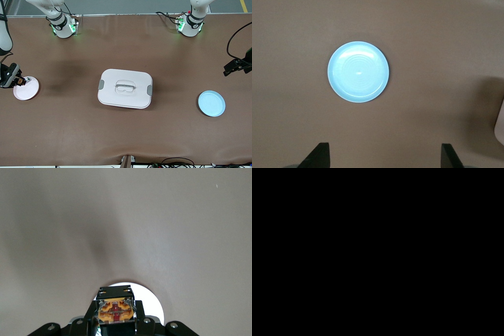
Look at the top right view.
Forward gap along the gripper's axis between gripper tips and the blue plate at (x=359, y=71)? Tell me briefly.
42.6 cm in the pointing direction.
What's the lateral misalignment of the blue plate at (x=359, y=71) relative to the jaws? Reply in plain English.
10.7 cm to the left to line up with the blue plate at (x=359, y=71).
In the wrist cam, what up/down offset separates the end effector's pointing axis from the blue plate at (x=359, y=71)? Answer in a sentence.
Offset is 5.9 cm up.
